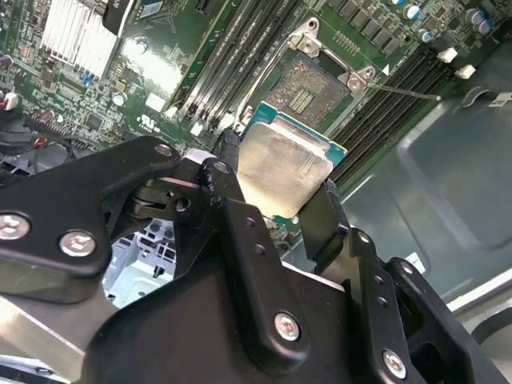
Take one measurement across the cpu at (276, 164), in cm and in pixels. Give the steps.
Physical size: about 4.2 cm
Edge pixels: (240, 144), (318, 189)
Size in the image = sqrt((318 - 240)^2 + (189 - 144)^2) = 90 px
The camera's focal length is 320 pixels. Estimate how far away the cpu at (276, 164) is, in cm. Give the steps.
Depth = focal length * physical size / size in the image = 320 * 4.2 / 90 = 14.9 cm
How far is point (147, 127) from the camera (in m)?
0.268
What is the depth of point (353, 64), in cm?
23.4
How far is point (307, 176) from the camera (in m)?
0.144
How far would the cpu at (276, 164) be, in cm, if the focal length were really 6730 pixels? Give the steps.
Depth = focal length * physical size / size in the image = 6730 * 4.2 / 90 = 314.1 cm
